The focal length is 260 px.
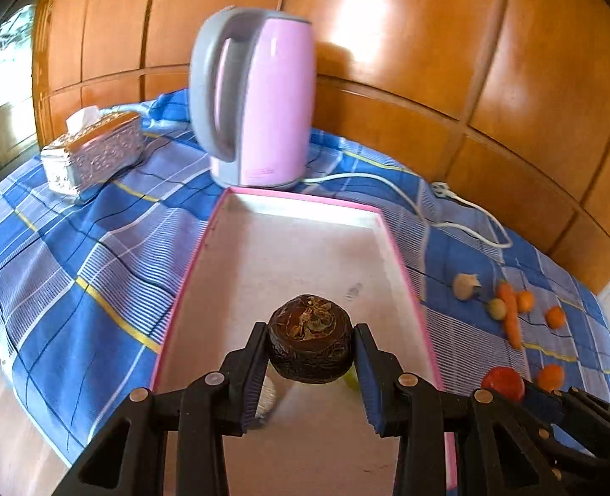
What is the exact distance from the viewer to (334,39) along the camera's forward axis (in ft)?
1.190

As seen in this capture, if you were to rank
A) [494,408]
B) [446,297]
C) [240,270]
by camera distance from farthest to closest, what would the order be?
[446,297], [240,270], [494,408]

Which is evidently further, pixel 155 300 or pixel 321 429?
pixel 155 300

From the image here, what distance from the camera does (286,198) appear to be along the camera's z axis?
29.9 cm

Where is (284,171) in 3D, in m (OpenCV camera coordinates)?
(-0.027, -0.101, 0.333)

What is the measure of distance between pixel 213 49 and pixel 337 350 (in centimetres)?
26.0

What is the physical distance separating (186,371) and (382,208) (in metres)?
0.302

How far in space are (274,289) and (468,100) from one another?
475mm

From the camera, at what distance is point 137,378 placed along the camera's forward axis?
13.9 cm

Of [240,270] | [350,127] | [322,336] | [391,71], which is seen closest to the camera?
[322,336]

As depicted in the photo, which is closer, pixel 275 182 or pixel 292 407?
pixel 292 407

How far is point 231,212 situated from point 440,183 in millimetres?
408

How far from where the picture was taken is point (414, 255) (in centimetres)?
31.0

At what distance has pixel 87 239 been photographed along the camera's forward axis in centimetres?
22.5

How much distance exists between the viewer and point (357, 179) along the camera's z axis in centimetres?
41.6

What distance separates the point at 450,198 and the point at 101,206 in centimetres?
60.5

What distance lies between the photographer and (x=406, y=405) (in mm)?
65

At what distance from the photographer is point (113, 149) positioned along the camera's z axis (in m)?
0.307

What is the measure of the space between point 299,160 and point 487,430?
352 millimetres

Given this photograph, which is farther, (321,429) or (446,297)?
(446,297)

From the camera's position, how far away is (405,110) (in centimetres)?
41.1

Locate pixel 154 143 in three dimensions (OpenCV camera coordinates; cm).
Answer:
(-29.7, -21.1, 42.1)

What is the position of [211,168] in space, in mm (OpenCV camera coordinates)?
(-136, -116, 347)
